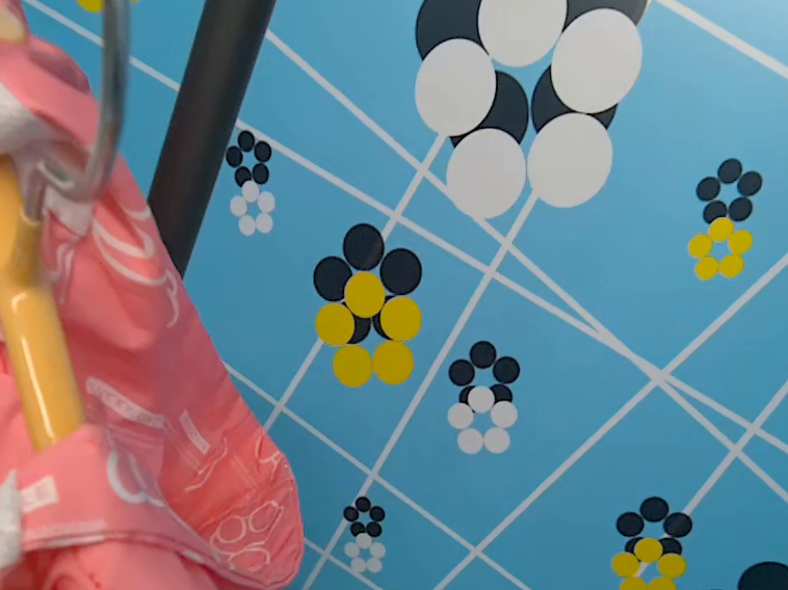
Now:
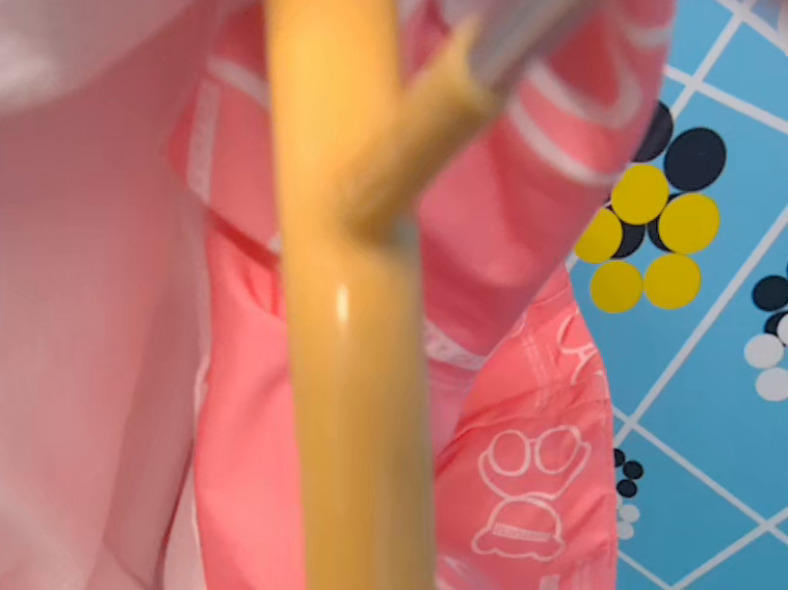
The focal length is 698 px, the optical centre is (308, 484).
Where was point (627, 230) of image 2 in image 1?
[358, 321]
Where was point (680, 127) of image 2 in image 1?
[389, 247]
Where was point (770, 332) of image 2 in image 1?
[463, 402]
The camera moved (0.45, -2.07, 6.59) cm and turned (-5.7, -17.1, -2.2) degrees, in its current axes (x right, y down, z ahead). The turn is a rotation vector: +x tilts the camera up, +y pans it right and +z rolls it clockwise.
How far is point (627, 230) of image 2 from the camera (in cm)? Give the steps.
Match in image 1: (358, 321)
Lens distortion: small, but non-square pixels can throw off triangulation
Depth ≈ 44.5 cm
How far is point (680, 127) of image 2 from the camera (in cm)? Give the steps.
Match in image 1: (389, 247)
Lens distortion: small, but non-square pixels can throw off triangulation
Depth ≈ 40.6 cm
